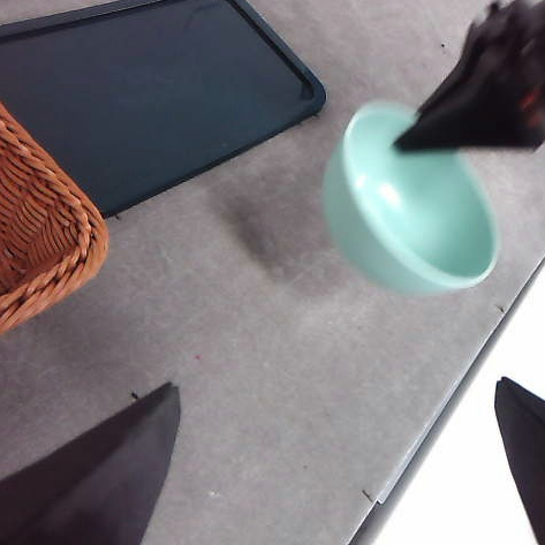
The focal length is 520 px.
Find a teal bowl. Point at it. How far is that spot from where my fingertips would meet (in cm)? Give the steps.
Where the fingertips would meet: pixel (343, 394), depth ~ 12.3 cm
Teal bowl: pixel (408, 216), depth ~ 38.8 cm
Forward = object depth - fingertip depth = 38.8 - 12.3 = 26.5 cm
Right of the fingertips ~ 5.0 cm
Down from the fingertips ~ -6.9 cm
Total distance = sqrt(forward**2 + right**2 + down**2) = sqrt(26.5**2 + 5.0**2 + (-6.9)**2) = 27.8 cm
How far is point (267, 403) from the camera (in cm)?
34.1
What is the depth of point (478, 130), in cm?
32.2
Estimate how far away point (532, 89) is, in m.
0.29
